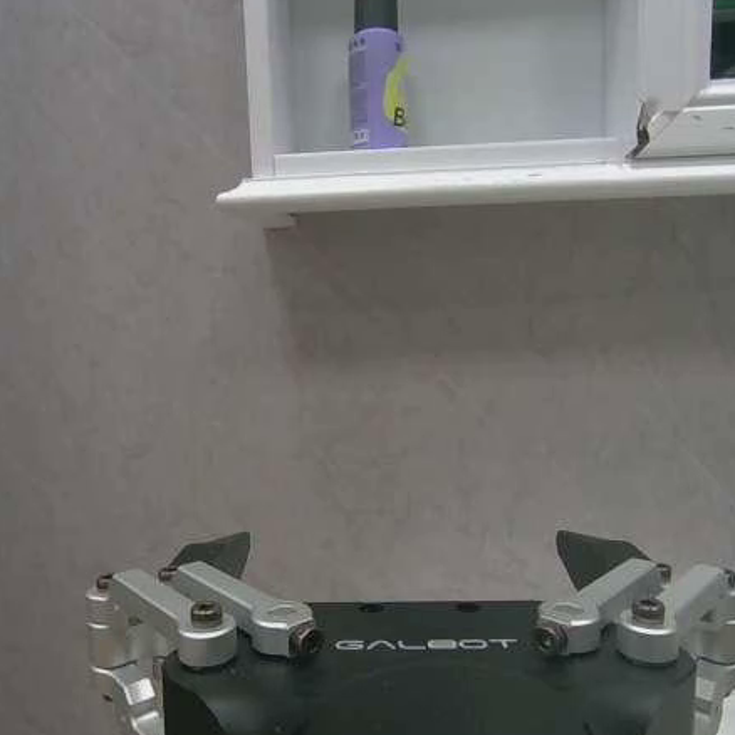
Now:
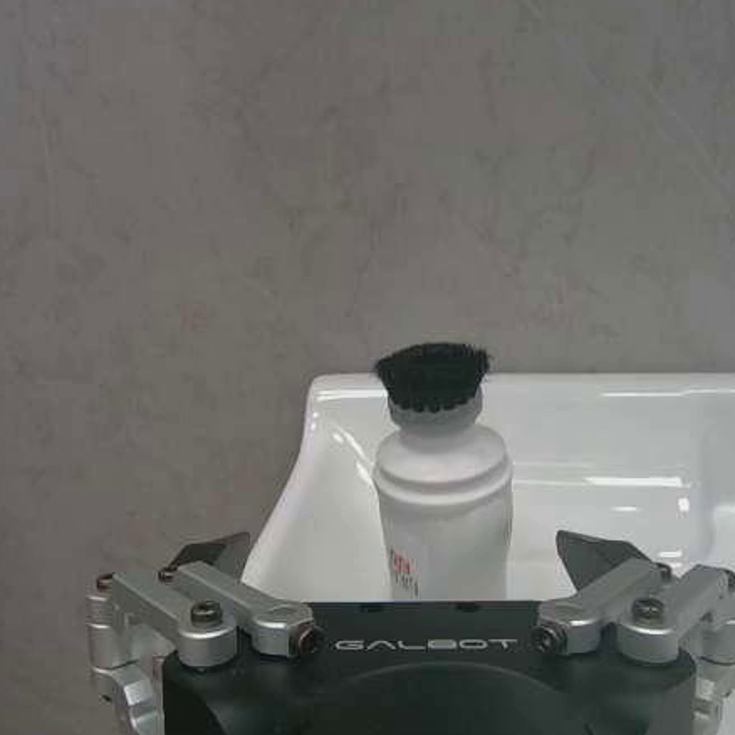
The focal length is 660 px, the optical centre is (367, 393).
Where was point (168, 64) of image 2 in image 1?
[284, 435]
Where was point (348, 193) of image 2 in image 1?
[382, 506]
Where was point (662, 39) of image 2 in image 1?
[551, 437]
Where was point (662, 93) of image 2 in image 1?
[553, 462]
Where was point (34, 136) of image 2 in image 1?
[198, 467]
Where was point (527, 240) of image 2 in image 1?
[485, 535]
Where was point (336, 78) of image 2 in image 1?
[378, 446]
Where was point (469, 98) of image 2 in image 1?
[451, 460]
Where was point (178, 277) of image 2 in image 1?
[275, 549]
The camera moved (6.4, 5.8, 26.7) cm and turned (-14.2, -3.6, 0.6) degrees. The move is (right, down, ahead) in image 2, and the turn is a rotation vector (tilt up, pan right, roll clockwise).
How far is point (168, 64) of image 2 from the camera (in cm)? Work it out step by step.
Same point in image 1: (284, 435)
Lens distortion: small
Without the rotation = (284, 435) rotated by (14.2, 3.6, -0.6) degrees = (325, 271)
Disparity in y = 271 − 64 = 207 px
Pixels from centre = 271 − 393 = -122 px
Depth = (focal length × move down − pixels from centre × move ahead) / disparity = (660 × 5.8 − (-122) × 26.7) / 207 = (3828 − (-3257.4)) / 207 = 7085.4 / 207 = 34.2 cm
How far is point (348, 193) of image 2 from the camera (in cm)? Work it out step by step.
Same point in image 1: (382, 506)
Lens distortion: small
Without the rotation = (382, 506) rotated by (14.2, 3.6, -0.6) degrees = (424, 341)
Disparity in y = 341 − 193 = 148 px
Pixels from centre = 341 − 393 = -52 px
Depth = (focal length × move down − pixels from centre × move ahead) / disparity = (660 × 5.8 − (-52) × 26.7) / 148 = (3828 − (-1388.4)) / 148 = 5216.4 / 148 = 35.2 cm
